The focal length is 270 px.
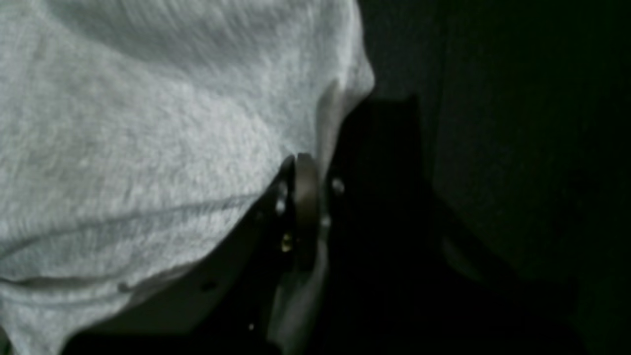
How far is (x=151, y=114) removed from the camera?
12.3 centimetres

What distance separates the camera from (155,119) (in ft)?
0.402
